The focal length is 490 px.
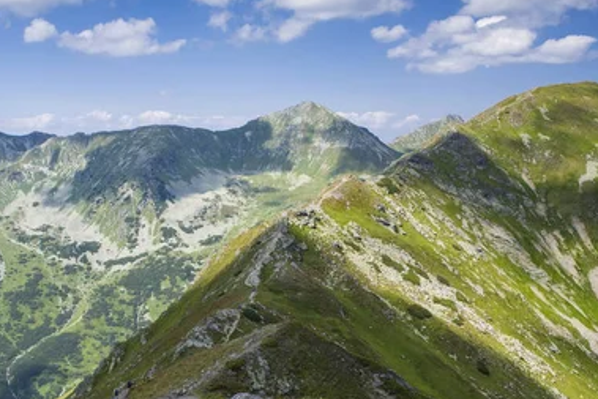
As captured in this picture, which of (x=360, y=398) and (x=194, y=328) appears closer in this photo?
(x=360, y=398)

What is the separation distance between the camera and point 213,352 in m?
47.1

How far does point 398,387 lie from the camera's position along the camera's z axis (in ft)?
160

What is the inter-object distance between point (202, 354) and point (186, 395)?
1089 cm

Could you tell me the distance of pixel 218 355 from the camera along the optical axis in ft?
148

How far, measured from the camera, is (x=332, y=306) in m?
68.5

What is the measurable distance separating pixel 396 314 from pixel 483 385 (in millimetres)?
15804

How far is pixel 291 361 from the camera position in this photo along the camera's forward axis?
43279mm

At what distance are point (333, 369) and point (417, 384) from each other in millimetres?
19654

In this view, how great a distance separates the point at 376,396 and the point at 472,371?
36598mm

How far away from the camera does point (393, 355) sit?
64866 millimetres

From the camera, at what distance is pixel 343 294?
78.2 metres

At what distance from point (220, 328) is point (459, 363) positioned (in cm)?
4035

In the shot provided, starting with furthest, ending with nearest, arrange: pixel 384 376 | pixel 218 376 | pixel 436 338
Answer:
1. pixel 436 338
2. pixel 384 376
3. pixel 218 376

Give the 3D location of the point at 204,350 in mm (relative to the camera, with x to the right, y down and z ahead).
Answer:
(-10112, 16542, 50954)

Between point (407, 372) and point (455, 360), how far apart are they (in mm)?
18932

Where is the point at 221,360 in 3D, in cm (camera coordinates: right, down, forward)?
(-700, 1486, 4325)

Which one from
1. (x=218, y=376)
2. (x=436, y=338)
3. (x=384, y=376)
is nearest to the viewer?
(x=218, y=376)

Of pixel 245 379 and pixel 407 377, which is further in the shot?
pixel 407 377

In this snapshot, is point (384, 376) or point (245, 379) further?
point (384, 376)

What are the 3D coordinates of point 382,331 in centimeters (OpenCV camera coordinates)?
(1169, 1946, 7064)

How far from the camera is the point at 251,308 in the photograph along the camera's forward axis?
5975 centimetres

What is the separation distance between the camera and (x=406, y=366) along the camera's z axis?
6384 centimetres
